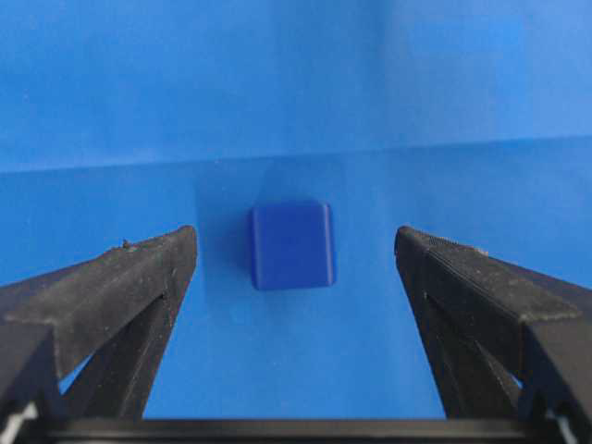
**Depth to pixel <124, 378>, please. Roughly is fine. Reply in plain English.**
Depth: 128mm.

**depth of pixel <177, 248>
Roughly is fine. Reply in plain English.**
Somewhere near 148mm.

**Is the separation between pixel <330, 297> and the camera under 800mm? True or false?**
true

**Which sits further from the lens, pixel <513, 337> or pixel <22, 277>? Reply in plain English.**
Pixel <22, 277> lies farther out.

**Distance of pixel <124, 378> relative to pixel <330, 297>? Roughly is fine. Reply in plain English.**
They're about 205mm apart.

